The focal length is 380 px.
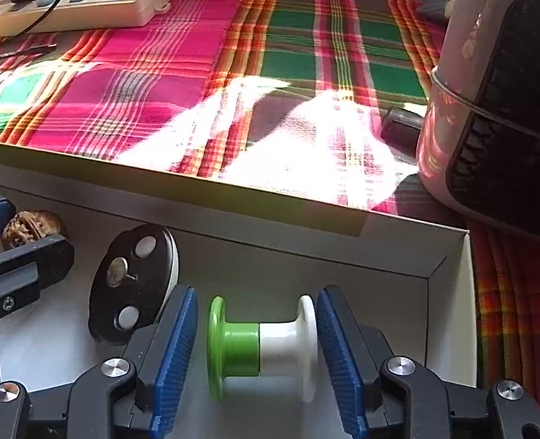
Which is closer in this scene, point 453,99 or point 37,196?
point 453,99

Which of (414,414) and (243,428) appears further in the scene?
(243,428)

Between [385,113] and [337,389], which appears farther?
[385,113]

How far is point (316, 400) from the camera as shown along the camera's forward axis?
117mm

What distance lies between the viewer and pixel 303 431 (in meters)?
0.11

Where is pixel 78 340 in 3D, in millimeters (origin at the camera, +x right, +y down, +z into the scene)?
(-72, 47, 124)

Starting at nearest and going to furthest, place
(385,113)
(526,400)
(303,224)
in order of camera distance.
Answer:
(526,400)
(303,224)
(385,113)

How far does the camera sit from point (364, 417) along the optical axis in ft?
0.23

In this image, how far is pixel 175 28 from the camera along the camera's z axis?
0.868 feet

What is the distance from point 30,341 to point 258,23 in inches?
10.69

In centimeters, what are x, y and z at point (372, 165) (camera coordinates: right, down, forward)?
(5.1, -2.6, 18.1)

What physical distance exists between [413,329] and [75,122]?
20.6 centimetres

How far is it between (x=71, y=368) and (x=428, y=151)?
0.17 metres

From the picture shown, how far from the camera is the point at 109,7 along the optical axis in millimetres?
253

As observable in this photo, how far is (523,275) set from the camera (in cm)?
14.8

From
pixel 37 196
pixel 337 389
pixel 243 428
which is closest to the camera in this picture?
pixel 337 389

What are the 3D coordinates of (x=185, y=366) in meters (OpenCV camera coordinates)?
(-0.023, 0.041, 0.097)

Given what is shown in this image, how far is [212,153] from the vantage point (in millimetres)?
184

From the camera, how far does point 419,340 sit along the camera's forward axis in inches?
5.11

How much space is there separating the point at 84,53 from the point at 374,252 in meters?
0.26

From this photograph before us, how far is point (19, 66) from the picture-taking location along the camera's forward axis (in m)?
0.24

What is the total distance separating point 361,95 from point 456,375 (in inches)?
6.89

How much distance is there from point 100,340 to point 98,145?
110mm
